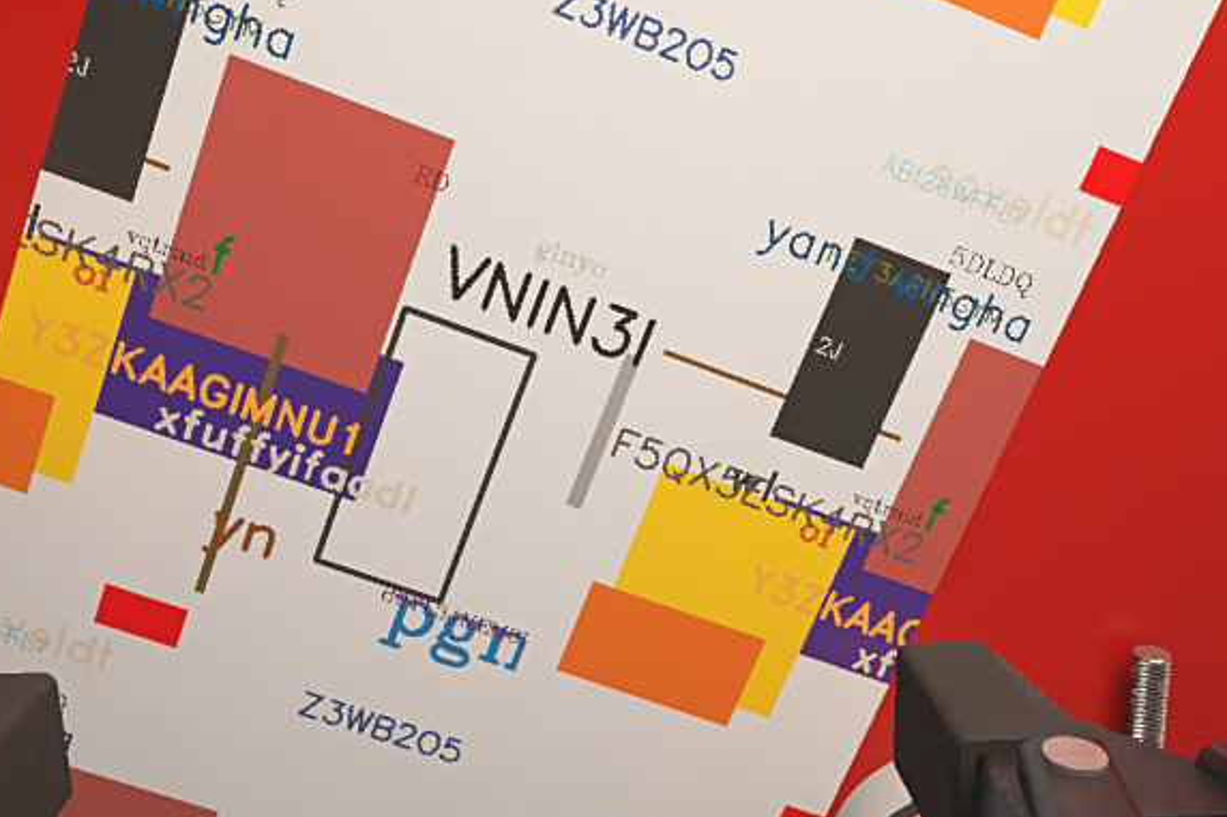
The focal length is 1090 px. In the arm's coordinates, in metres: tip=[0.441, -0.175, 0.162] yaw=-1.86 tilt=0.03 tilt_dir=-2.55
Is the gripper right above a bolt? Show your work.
Bolt: at (1148, 695)
Where the gripper would land: (513, 383)
Error right in the image ≈ 0.140 m
Error up in the image ≈ -0.074 m
Image right, in the arm's axes = (cos(yaw), sin(yaw)) = (cos(-1.86), sin(-1.86)) = (-0.285, -0.958)
Image up, in the arm's axes = (-sin(yaw), cos(yaw)) = (0.958, -0.285)
Move = error right · image right + error up · image up = 0.140 · (-0.285, -0.958) + (-0.074) · (0.958, -0.285) = (-0.111, -0.113) m
Goal = tip + move = (0.441, -0.175) + (-0.111, -0.113) = (0.330, -0.288) m
Distance to move = √((-0.111)² + (-0.113)²) = 0.158 m
Lined up (within 0.02 m)? 0.158 ≥ 0.02, so no
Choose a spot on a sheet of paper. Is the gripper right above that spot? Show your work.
Sheet of paper: at (533, 331)
Where the gripper would land: (513, 383)
Error right in the image ≈ 0.005 m
Error up in the image ≈ 0.011 m
Image right, in the arm's axes = (cos(yaw), sin(yaw)) = (cos(-1.86), sin(-1.86)) = (-0.285, -0.958)
Image up, in the arm's axes = (-sin(yaw), cos(yaw)) = (0.958, -0.285)
Move = error right · image right + error up · image up = 0.005 · (-0.285, -0.958) + 0.011 · (0.958, -0.285) = (0.009, -0.008) m
Goal = tip + move = (0.441, -0.175) + (0.009, -0.008) = (0.450, -0.183) m
Distance to move = √(0.009² + (-0.008)²) = 0.012 m
Lined up (within 0.02 m)? 0.012 < 0.02, so yes
